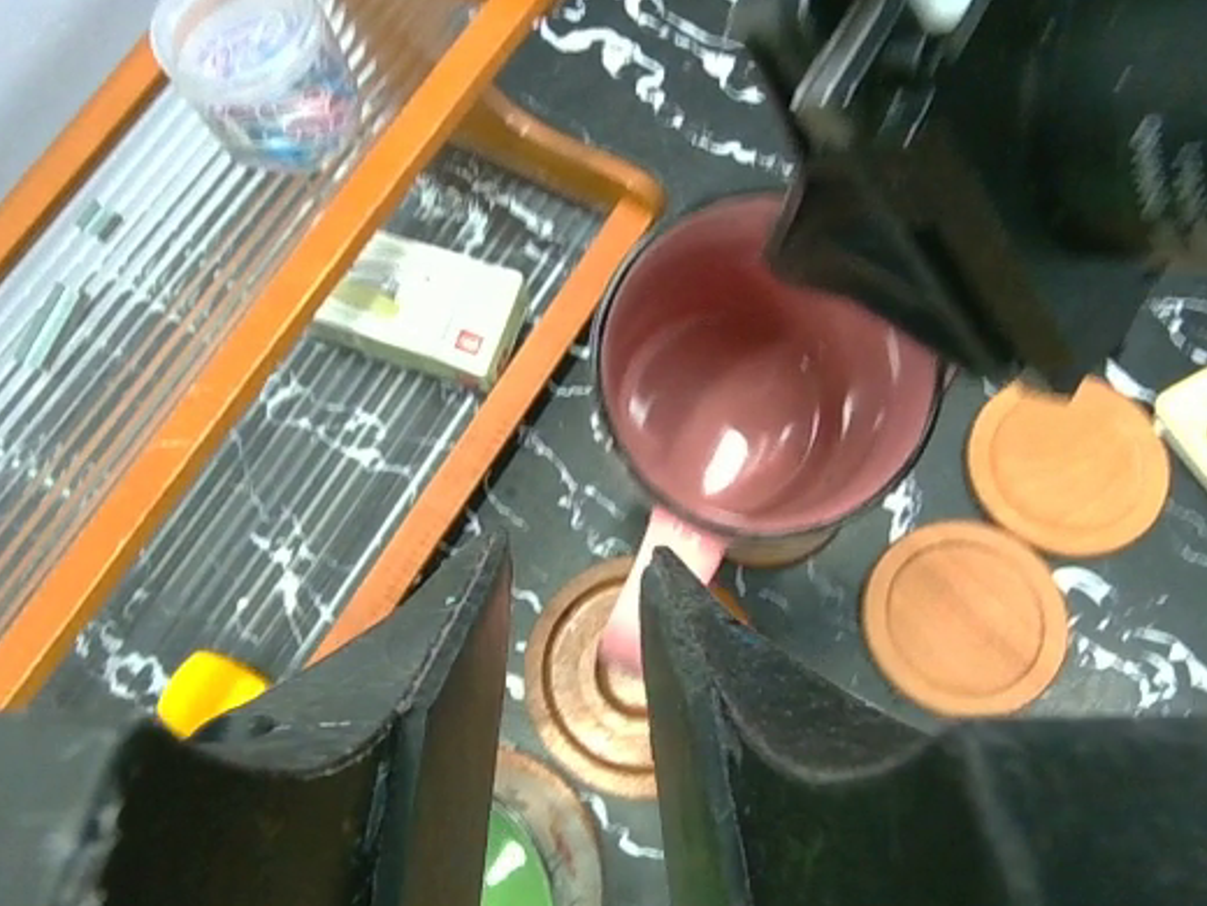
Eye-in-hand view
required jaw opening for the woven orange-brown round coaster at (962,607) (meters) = 0.087
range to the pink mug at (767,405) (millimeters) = 282
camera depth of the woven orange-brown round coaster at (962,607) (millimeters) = 412
